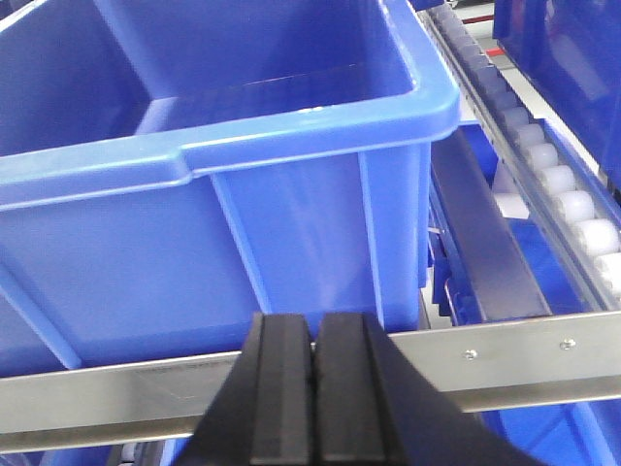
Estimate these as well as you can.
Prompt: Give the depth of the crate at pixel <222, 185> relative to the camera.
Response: 21.7 cm

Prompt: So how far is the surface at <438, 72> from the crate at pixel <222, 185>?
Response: 10.7 cm

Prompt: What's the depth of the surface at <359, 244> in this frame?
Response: 25.0 cm

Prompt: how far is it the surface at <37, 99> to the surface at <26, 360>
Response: 25.4 cm

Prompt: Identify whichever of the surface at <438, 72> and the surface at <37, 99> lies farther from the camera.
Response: the surface at <37, 99>

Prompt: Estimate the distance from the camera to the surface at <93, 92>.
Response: 55.6 cm

